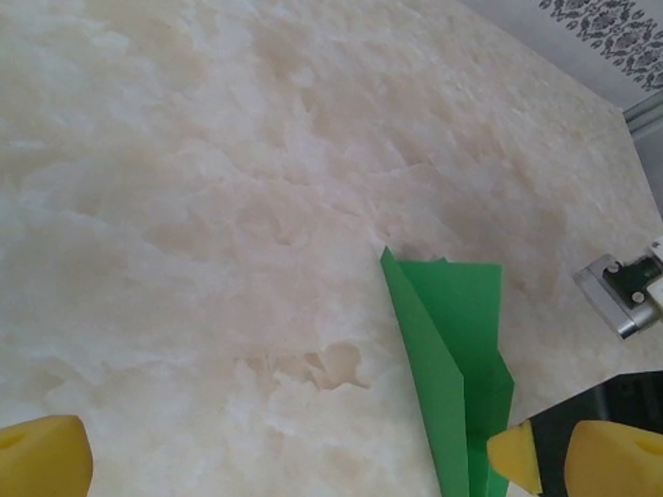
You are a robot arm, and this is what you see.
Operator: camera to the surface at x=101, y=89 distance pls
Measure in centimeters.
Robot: About 27.7 cm.
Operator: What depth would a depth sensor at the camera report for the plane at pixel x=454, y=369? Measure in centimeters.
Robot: About 29.9 cm.
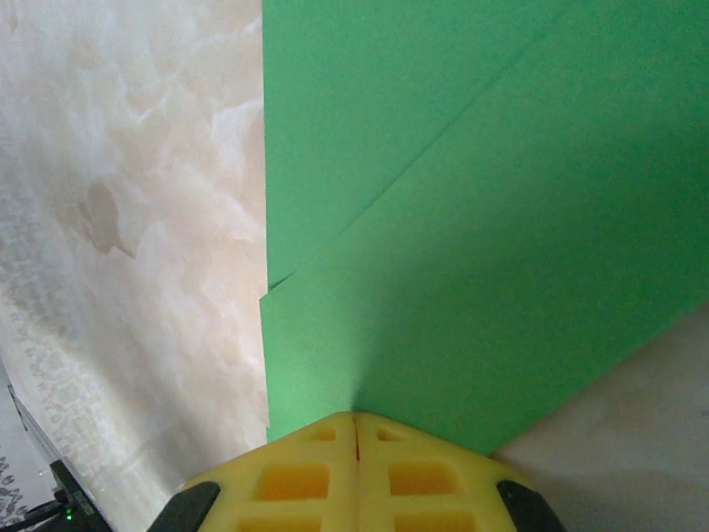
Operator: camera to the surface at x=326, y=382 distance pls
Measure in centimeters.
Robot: About 9.5 cm.
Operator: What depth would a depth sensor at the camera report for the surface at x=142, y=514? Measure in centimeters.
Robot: About 27.5 cm.
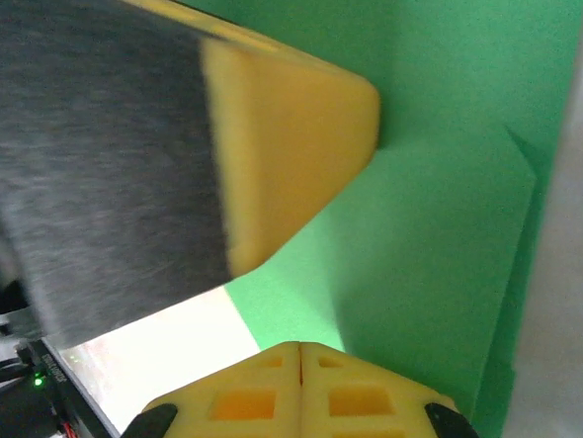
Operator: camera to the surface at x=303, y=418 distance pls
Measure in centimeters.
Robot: About 6.1 cm.
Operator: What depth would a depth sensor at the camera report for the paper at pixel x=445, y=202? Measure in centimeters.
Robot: About 7.4 cm.
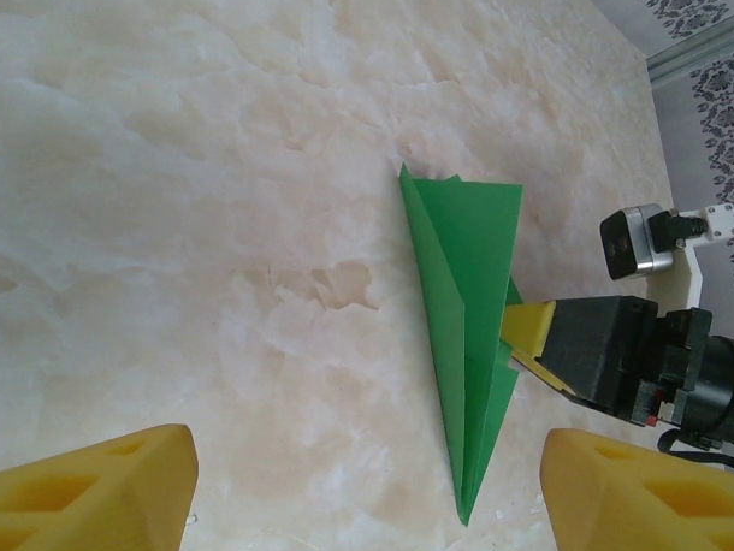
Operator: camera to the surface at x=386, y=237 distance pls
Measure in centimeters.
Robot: About 27.9 cm.
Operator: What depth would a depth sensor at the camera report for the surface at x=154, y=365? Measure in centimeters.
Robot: About 18.2 cm.
